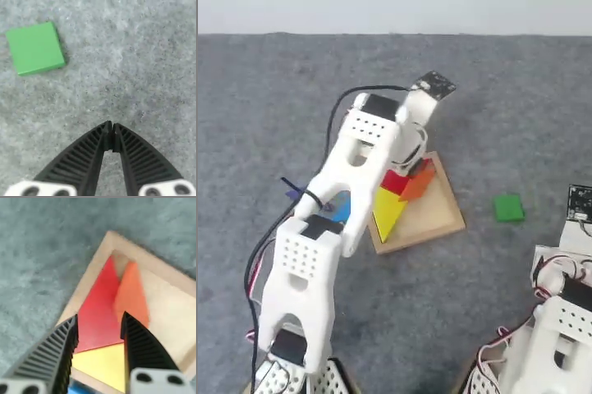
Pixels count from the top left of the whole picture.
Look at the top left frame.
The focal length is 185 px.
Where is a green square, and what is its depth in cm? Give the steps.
Position in the image: (35, 47)
Edges: (30, 26), (40, 71)
Size in the image = sqrt((40 - 30)^2 + (71 - 26)^2) = 46 px
Actual size: about 3.6 cm
Depth = focal length * actual size / size in the image = 185 * 3.6 / 46 = 14.5 cm
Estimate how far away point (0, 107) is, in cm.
14.2
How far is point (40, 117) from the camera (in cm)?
14.4
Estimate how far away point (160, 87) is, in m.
0.156
